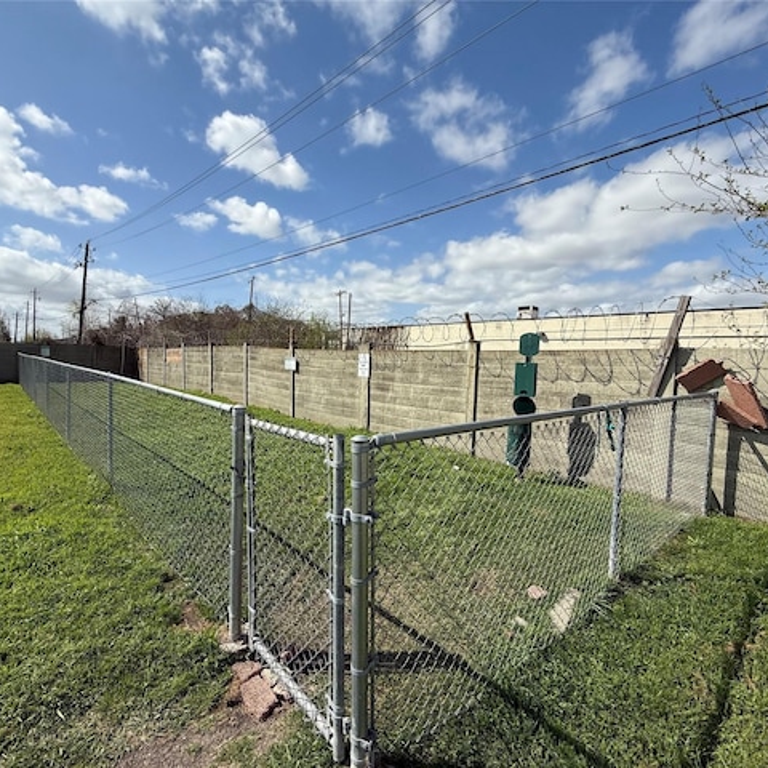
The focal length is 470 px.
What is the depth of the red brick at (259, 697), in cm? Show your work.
Edge pixels: (248, 679), (267, 717)
Physical span ≈ 19.3 cm
Span in pixels = sqrt((267 - 248)^2 + (717 - 679)^2) = 42 px
Distance = focal length * physical span / span in pixels = 470 * 19.3 / 42 = 216.0 cm
